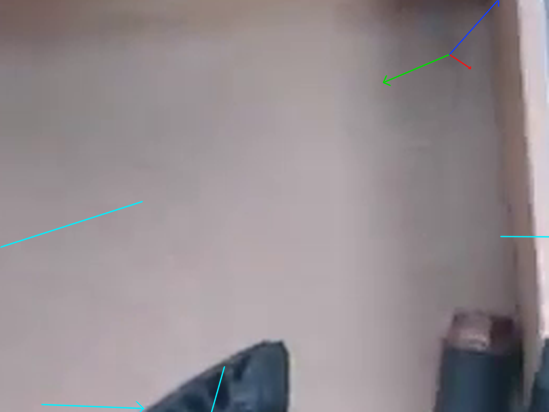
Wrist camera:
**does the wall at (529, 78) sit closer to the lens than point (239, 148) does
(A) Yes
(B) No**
A

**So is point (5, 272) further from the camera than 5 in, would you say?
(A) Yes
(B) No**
A

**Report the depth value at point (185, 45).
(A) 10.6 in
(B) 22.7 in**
A

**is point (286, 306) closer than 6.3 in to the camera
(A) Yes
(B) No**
B

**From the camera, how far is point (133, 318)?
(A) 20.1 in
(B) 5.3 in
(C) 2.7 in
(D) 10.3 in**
D

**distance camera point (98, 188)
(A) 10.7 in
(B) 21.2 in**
A

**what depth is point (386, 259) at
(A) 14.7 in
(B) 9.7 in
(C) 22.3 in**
B

